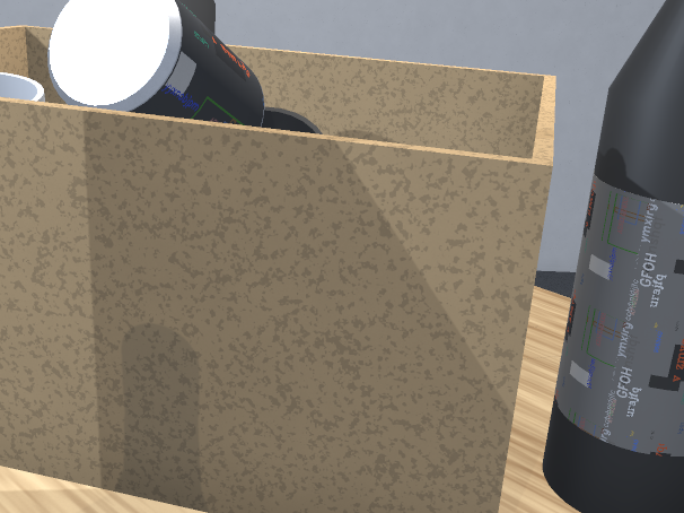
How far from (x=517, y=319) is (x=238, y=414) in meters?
0.121

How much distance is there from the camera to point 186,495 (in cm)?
34.9

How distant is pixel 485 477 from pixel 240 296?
118mm

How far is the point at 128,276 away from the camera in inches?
12.59

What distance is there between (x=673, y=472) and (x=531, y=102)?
25.0 cm

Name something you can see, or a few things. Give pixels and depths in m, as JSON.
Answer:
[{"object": "can", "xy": [148, 59], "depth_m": 0.375}]

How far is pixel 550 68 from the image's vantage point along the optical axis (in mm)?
2669

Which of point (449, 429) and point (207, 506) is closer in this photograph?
point (449, 429)

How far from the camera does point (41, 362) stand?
0.345m

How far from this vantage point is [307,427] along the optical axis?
0.322 metres

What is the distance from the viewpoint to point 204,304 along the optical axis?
1.033 feet

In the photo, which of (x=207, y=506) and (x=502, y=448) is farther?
(x=207, y=506)

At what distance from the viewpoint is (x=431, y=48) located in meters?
2.624

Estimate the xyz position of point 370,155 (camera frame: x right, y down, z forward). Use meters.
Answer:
(0.010, -0.035, 0.278)

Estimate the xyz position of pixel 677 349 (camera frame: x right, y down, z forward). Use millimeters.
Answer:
(136, 38, 323)

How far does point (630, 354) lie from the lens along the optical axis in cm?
33.2

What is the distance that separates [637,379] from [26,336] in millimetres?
259

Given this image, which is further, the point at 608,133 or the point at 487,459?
the point at 608,133
